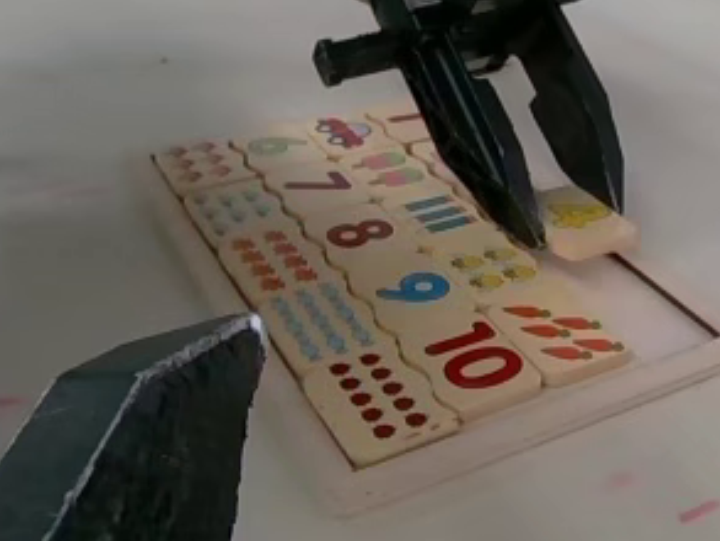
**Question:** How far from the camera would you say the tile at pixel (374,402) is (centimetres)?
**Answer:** 23.9

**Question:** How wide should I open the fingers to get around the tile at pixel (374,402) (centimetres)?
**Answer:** 2.7

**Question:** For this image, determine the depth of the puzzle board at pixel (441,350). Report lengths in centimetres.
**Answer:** 25.7

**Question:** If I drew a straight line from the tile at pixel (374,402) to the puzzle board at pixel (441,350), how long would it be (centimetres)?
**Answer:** 2.6

